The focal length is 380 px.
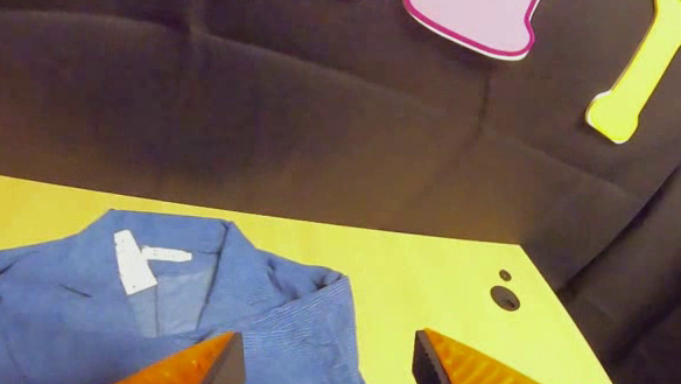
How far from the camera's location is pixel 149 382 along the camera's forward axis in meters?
0.085

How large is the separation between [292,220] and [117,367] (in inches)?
12.47

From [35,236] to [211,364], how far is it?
15.88 inches

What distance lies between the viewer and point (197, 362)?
0.328ft

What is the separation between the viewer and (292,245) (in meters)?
0.479

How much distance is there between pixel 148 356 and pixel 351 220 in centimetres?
34.0

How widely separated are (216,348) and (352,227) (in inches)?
17.15

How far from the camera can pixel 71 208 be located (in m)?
0.390

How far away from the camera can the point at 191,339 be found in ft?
1.038

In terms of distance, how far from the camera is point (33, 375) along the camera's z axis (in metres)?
0.208

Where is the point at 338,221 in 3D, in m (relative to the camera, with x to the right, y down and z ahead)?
(-0.002, 0.047, 0.531)

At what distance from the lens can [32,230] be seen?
339mm

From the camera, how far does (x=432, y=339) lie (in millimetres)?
121

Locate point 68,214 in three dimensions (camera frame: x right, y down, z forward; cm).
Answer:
(-34.4, 2.7, 38.0)

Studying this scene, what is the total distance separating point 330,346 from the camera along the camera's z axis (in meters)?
0.351

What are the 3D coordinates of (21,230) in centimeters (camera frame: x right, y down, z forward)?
(-39.1, 4.7, 33.2)
